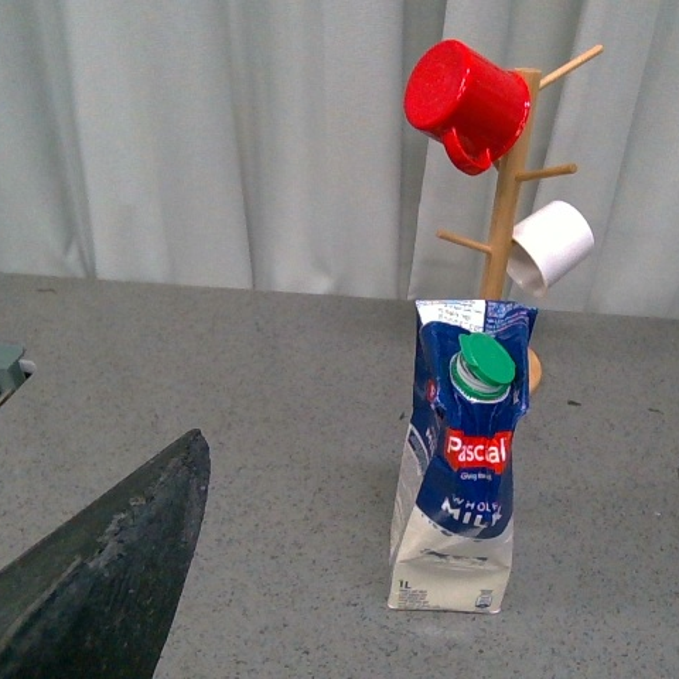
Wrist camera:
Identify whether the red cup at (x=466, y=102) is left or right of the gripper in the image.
Right.

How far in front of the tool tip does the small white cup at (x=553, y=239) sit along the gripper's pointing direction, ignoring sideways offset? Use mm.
413 mm.

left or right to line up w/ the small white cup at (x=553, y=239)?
Right.

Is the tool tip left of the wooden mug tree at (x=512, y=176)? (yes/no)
Yes.

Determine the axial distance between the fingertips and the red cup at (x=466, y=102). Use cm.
34.7 cm.

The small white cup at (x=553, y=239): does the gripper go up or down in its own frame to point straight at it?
Down.

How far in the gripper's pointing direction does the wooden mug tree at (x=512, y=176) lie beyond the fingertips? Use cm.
40.4 cm.

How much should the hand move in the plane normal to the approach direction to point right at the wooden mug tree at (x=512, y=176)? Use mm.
95 mm to the right and 44 mm down.

